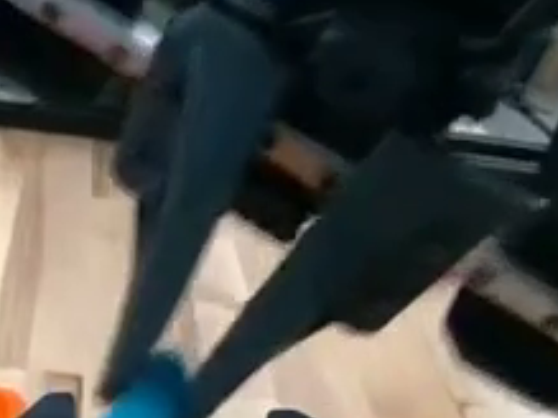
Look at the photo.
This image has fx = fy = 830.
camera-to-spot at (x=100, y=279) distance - 42cm.
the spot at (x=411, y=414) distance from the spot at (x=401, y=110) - 23cm.
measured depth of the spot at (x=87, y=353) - 36cm.
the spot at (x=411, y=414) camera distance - 39cm.
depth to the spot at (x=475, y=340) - 22cm.
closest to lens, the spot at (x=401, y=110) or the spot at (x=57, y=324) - The spot at (x=401, y=110).
